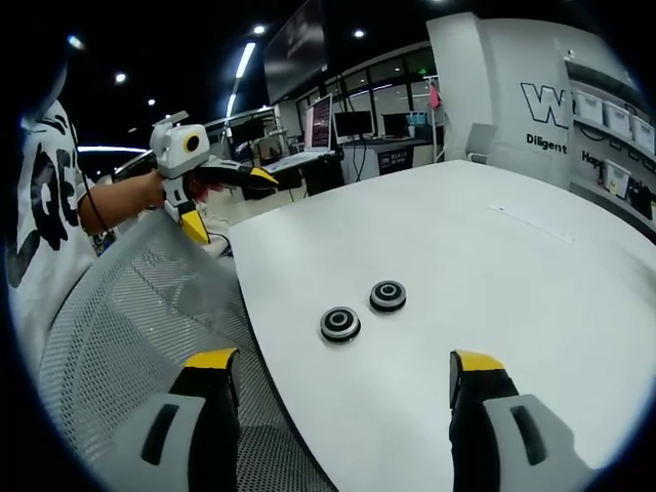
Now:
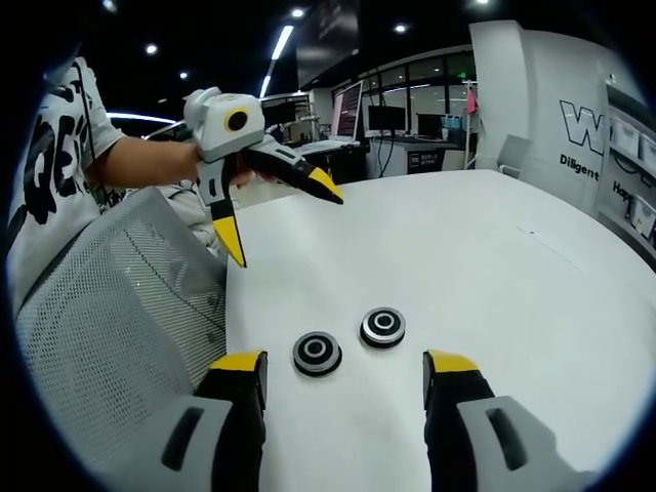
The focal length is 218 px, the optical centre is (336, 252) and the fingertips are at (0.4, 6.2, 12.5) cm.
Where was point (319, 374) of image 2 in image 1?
[344, 339]
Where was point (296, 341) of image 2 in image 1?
[322, 316]
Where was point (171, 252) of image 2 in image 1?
[187, 267]
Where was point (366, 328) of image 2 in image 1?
[374, 297]
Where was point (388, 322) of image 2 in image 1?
[392, 290]
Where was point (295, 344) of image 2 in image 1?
[321, 318]
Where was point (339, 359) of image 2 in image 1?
[359, 324]
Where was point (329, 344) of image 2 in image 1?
[349, 315]
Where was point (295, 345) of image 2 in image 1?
[322, 319]
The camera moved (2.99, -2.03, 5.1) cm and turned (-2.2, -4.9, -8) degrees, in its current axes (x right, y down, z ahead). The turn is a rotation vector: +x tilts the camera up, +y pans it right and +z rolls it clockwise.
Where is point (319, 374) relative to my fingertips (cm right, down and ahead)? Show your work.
Match in image 1: (344, 339)
Lens distortion: too large to triangulate
Estimated depth ≈ 16.5 cm
Right of the camera ≈ -1.4 cm
Down from the camera ≈ 10.5 cm
Offset = (right, down, depth) - fingertips = (-1.4, 10.5, 16.5) - (0.4, 6.2, 12.5) = (-1.8, 4.3, 4.0) cm
Between the fingers? no
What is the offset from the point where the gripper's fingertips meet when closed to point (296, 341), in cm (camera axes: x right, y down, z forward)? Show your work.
Match in image 1: (322, 316)
Lens distortion: small
Without the rotation = (322, 316) rotated by (2.2, 4.9, 8) degrees = (333, 306)
Shift in x = 333 - 296 = 37 px
Pixels from centre = 333 - 336 = -3 px
Depth = (focal length · move right - pixels from centre · move ahead) / shift = (218 · 2.99 - (-3) · 5.1) / 37 = (651.82 - (-15.3)) / 37 = 667.12 / 37 = 18.0 cm
Right of the camera ≈ -3.5 cm
Down from the camera ≈ 8.0 cm
Offset = (right, down, depth) - fingertips = (-3.5, 8.0, 18.0) - (0.4, 6.2, 12.5) = (-3.9, 1.8, 5.5) cm
Between the fingers? no
